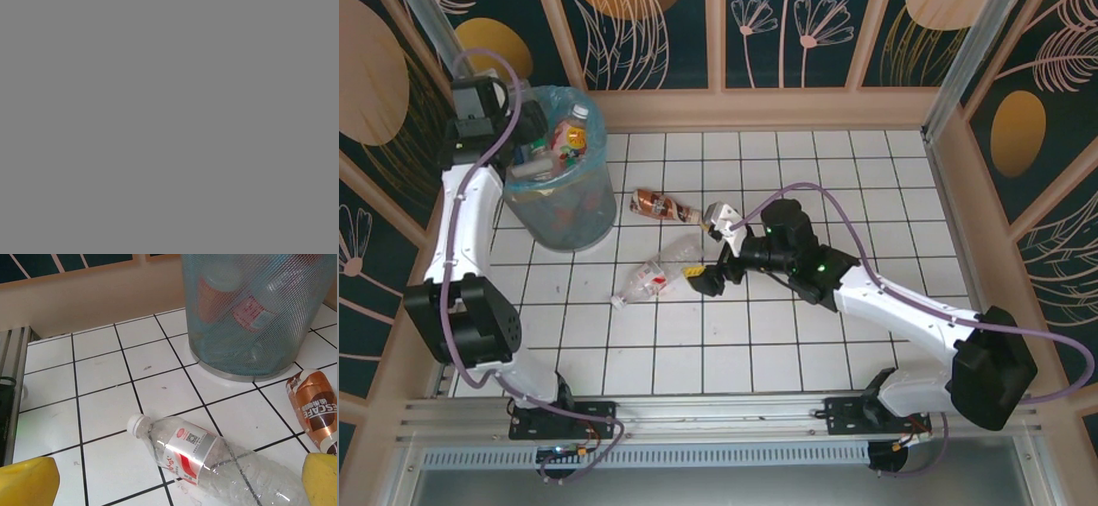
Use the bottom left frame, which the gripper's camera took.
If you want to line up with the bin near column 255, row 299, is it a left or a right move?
right
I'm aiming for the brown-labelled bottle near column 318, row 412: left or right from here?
right
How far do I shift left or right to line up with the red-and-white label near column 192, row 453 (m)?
right by 0.020
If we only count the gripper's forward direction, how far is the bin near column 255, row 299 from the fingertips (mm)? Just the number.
258
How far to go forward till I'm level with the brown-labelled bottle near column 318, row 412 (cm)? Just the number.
20.2
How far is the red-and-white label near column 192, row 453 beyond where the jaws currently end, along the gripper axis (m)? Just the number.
0.147
